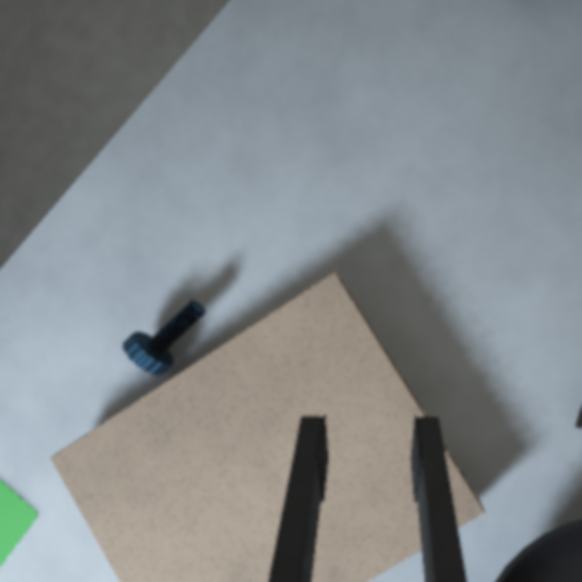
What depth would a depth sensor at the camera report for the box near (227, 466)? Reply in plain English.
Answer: That's 241 millimeters.
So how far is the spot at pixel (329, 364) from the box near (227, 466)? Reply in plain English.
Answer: About 84 millimeters apart.
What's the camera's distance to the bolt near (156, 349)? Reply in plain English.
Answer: Somewhere near 277 millimeters.
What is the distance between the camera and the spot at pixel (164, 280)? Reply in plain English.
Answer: Roughly 304 millimeters.
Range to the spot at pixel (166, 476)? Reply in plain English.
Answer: Looks like 251 millimeters.
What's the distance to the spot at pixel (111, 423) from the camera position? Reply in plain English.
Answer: About 267 millimeters.
